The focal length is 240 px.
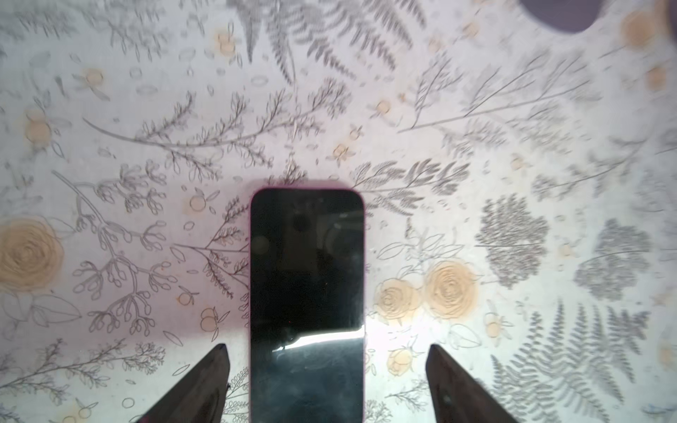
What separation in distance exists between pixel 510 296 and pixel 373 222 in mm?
114

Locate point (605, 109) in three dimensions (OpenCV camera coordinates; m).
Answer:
(0.216, -0.082, 0.186)

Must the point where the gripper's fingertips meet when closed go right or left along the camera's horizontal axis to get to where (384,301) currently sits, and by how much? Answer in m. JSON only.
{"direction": "right", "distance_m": 0.039}

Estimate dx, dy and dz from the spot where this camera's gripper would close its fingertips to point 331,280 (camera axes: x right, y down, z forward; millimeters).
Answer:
(2, -16, 54)

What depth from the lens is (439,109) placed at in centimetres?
16.8

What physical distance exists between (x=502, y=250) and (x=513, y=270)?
0.016 metres

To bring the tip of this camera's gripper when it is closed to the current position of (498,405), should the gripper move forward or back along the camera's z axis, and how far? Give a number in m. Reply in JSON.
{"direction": "back", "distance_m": 0.030}

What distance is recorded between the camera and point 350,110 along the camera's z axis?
160 millimetres

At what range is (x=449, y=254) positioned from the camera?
0.167 meters

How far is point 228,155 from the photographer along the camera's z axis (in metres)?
0.149

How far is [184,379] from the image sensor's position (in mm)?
74

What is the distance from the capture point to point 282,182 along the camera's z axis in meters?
0.154

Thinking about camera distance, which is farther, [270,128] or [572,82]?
[572,82]

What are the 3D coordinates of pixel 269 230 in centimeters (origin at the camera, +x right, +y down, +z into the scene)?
(-3.6, 0.5, 14.3)

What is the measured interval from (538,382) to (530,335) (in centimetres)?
3.3

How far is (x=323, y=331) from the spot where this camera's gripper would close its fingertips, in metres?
0.056

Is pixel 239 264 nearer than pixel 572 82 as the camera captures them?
Yes

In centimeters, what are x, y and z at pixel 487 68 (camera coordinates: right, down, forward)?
(11.6, -10.5, 17.3)

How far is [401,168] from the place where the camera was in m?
0.164

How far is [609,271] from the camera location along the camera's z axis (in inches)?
7.24

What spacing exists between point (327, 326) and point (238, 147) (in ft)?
0.392

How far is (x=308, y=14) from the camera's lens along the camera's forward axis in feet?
0.516

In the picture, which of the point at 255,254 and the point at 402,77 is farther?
the point at 402,77

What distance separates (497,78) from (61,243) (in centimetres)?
30.2

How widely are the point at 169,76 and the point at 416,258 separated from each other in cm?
19.3
